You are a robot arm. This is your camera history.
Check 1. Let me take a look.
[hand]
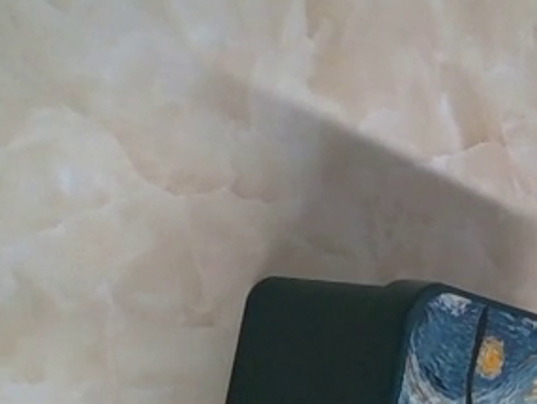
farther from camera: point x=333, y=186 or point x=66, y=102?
point x=333, y=186
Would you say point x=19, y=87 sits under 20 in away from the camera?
yes
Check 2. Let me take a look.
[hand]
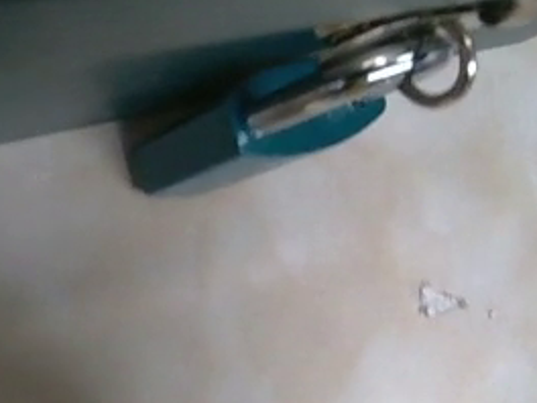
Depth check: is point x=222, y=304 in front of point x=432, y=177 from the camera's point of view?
yes
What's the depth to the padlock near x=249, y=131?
roughly 3.7 in
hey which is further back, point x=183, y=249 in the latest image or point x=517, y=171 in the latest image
point x=517, y=171 in the latest image
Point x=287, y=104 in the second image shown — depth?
roughly 3.5 in
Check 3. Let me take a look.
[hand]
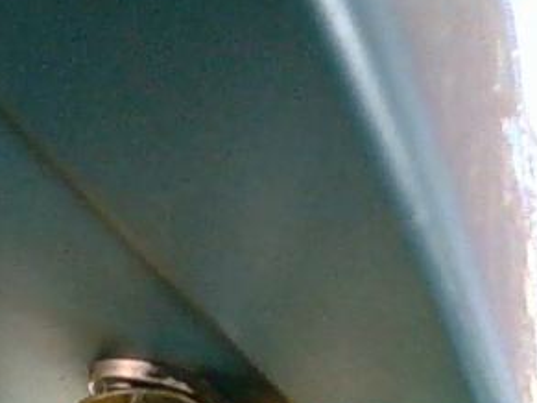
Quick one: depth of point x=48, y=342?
roughly 2.7 in
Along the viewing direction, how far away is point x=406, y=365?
roughly 2.4 in
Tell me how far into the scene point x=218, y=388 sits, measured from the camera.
roughly 2.9 in
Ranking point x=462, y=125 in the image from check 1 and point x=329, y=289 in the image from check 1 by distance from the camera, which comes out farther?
point x=462, y=125 in the image from check 1
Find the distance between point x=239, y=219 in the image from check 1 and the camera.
roughly 9.8 in
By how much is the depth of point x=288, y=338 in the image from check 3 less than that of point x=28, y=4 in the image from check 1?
5.9 in
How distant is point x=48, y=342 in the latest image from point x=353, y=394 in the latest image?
roughly 1.2 in
